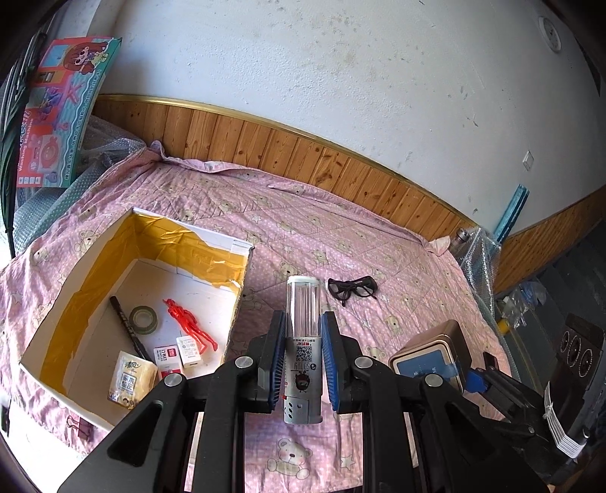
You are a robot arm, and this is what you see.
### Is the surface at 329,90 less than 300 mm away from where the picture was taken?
No

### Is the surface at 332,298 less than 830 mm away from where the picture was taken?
Yes

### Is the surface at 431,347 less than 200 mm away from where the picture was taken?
Yes

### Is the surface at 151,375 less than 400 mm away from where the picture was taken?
Yes

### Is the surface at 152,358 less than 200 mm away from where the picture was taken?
No

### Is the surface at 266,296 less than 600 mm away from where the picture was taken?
Yes

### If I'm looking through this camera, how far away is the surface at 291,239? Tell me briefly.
Maybe 616 mm.

